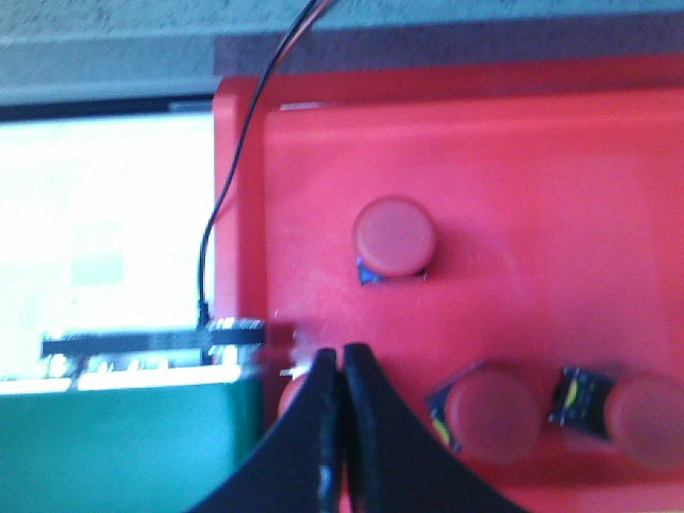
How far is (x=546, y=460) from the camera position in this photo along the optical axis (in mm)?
279

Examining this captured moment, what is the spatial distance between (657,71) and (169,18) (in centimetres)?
26.6

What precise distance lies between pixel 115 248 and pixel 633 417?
281mm

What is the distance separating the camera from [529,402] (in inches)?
8.48

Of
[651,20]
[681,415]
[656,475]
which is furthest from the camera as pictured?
[656,475]

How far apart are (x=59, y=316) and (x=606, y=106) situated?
1.143 ft

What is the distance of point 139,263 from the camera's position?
31.5 cm

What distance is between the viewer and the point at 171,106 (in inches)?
13.23

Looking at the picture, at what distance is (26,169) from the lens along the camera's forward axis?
33.2 centimetres

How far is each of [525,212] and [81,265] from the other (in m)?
0.27

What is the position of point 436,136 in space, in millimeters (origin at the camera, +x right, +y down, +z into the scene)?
(60, -66, 322)

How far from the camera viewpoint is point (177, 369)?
0.23 meters

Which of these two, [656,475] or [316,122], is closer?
[656,475]

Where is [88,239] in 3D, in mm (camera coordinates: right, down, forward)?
(-151, -3, 319)

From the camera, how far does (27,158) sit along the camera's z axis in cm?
33.3

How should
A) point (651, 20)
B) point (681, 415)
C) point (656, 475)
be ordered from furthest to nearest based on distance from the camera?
1. point (656, 475)
2. point (651, 20)
3. point (681, 415)

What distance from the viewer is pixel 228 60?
0.860 ft

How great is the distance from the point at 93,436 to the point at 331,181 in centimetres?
18.2

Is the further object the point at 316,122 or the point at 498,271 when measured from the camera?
the point at 316,122

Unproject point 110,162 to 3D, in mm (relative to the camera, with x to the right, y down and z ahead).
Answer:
(-142, -51, 329)

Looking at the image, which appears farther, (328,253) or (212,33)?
(328,253)

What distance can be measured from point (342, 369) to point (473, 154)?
0.24 m

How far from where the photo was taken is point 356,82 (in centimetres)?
30.7
